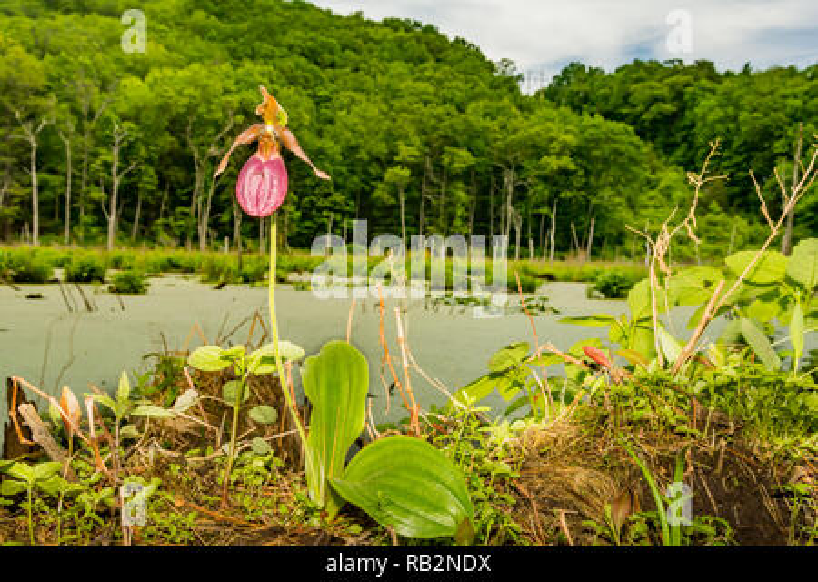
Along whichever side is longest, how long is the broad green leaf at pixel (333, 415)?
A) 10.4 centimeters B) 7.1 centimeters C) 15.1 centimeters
C
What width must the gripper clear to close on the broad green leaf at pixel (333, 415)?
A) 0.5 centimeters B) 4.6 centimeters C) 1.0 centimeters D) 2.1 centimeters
B
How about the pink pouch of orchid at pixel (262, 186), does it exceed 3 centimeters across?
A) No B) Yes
B
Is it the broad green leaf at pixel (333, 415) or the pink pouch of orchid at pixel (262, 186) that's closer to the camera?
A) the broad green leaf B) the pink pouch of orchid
B
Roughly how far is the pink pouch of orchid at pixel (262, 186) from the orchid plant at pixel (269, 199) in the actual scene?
1.2 centimeters
